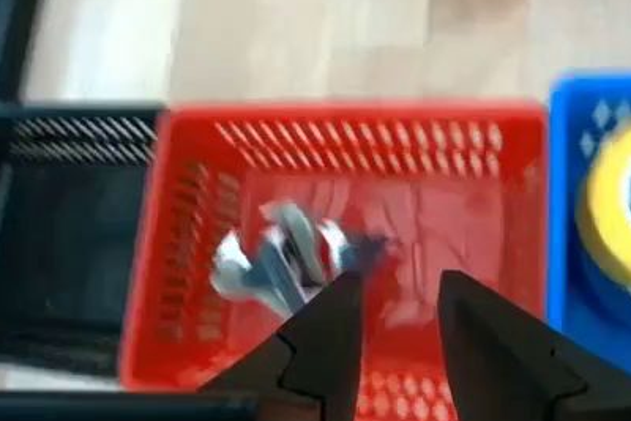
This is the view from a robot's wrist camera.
The red basket at (347, 185) is positioned to the gripper's left.
The black basket at (0, 256) lies to the gripper's left.
Looking down the gripper's axis, the fingertips are behind the black basket at (0, 256) by 6.2 inches.
Ignoring sideways offset, the red basket at (347, 185) is ahead of the fingertips along the tool axis by 5.3 inches.
